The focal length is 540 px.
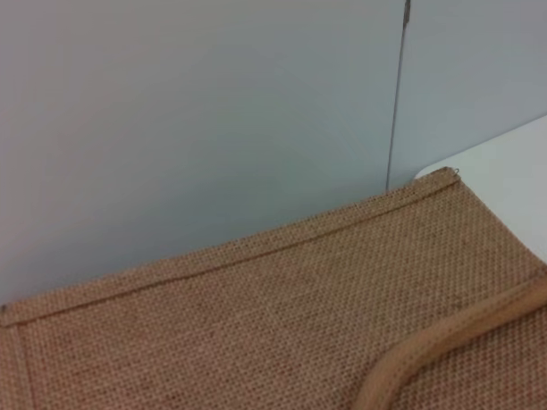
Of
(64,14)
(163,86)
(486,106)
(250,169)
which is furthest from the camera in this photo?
(486,106)

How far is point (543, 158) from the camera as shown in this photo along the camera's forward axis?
0.426m

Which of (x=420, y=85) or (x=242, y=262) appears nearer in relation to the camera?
(x=242, y=262)

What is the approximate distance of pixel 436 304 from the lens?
0.260 meters

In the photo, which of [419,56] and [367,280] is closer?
[367,280]

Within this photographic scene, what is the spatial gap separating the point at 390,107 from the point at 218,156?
0.427 feet

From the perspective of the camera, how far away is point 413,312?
0.255 meters

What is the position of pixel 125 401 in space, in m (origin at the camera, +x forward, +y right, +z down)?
(0.218, -0.059, 0.078)

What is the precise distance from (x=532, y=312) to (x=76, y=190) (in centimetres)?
22.1

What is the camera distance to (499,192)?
1.273 ft

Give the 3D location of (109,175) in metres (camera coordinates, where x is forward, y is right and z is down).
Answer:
(0.262, -0.079, -0.014)

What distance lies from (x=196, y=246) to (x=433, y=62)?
201 millimetres

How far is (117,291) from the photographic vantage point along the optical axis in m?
0.253

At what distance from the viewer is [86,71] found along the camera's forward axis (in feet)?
0.769

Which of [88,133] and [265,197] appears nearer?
[88,133]

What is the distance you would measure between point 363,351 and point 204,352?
0.227 ft

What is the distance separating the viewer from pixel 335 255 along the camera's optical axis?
0.282m

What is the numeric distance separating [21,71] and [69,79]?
1.9 centimetres

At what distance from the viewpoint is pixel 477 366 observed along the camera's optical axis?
240 millimetres

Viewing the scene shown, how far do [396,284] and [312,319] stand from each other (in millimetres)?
48

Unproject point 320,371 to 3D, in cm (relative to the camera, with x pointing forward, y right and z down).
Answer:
(23.0, 2.0, 7.0)

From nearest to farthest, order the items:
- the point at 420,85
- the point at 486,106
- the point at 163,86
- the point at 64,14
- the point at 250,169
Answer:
1. the point at 64,14
2. the point at 163,86
3. the point at 250,169
4. the point at 420,85
5. the point at 486,106

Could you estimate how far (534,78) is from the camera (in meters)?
0.458
